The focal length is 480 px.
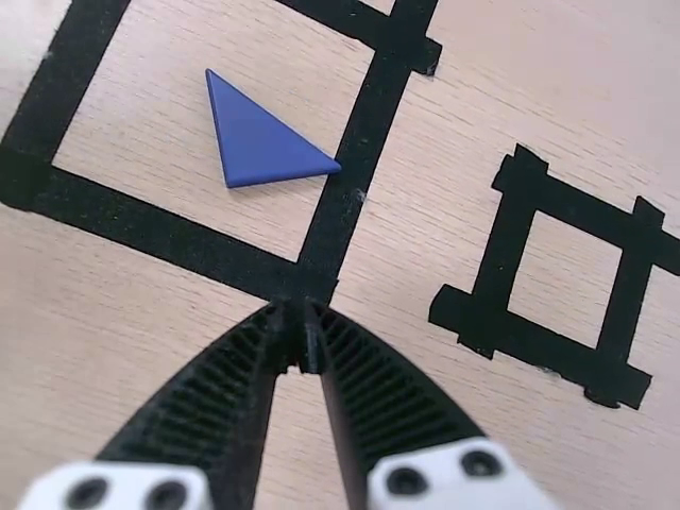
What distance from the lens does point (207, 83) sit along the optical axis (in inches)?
7.64

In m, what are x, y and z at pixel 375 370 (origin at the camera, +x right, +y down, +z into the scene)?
(0.009, 0.026, 0.104)

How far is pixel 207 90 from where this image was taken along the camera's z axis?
0.20 meters

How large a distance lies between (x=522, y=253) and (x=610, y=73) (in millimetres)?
107

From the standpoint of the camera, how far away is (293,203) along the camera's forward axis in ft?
0.66

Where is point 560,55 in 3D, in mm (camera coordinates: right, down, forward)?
(112, -95, 240)

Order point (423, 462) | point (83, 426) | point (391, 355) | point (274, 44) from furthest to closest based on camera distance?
1. point (274, 44)
2. point (83, 426)
3. point (391, 355)
4. point (423, 462)

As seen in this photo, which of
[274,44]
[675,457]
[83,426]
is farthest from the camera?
[675,457]

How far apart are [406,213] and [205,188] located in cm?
8.6

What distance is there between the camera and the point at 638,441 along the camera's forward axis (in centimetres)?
22.5

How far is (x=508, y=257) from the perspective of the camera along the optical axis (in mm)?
221

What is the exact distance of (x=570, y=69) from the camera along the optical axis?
9.44 inches

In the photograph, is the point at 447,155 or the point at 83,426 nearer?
the point at 83,426

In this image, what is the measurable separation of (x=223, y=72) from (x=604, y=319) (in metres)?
0.20

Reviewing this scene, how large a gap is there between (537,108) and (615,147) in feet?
0.15

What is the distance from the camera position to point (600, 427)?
222 mm

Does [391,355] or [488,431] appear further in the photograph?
[488,431]

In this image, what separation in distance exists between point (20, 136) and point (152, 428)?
0.15 meters

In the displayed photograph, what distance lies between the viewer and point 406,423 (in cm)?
8.9

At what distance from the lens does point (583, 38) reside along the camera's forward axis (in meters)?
0.24

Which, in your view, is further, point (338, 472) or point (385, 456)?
point (338, 472)

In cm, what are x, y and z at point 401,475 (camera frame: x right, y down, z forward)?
(1.1, 3.6, 7.7)

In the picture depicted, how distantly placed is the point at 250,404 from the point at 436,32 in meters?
0.20
